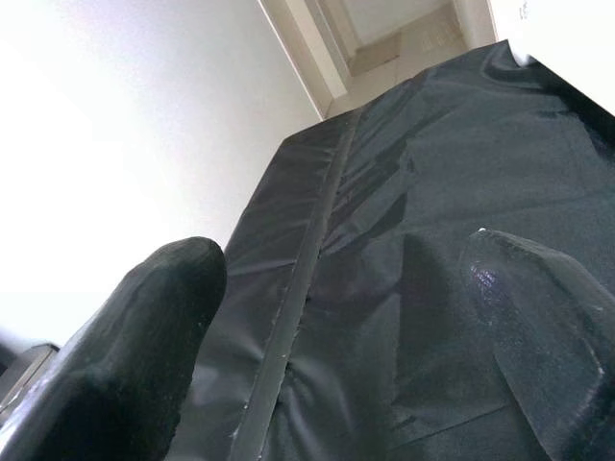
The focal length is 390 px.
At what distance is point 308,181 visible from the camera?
0.41m

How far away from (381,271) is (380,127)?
21.4 cm

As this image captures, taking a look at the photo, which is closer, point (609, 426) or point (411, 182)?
point (609, 426)

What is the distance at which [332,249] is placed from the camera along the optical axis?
302 millimetres

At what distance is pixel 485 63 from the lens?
1.295 ft

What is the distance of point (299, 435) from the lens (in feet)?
0.64

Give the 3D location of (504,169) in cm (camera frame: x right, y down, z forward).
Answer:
(13.5, -4.2, 26.5)

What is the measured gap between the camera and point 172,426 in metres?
0.07

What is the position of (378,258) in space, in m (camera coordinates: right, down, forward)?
(0.047, 0.019, 0.264)

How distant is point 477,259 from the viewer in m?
0.09

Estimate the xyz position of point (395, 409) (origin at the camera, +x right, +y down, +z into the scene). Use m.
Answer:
(0.040, 0.084, 0.180)

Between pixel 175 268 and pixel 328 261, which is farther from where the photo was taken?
pixel 328 261

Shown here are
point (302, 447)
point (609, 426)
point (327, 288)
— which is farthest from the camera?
point (327, 288)

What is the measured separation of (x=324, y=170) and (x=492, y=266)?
1.120 feet

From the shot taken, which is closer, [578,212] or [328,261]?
[578,212]

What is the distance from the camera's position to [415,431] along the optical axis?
0.549 ft

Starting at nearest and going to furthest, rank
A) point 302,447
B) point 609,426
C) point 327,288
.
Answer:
point 609,426
point 302,447
point 327,288

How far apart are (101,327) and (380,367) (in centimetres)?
16.4

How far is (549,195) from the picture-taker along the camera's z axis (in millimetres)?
230

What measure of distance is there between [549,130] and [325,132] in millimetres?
269

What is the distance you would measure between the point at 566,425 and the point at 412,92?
0.41m

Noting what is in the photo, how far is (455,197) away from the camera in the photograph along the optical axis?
26.9 cm

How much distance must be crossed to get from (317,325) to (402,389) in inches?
2.96
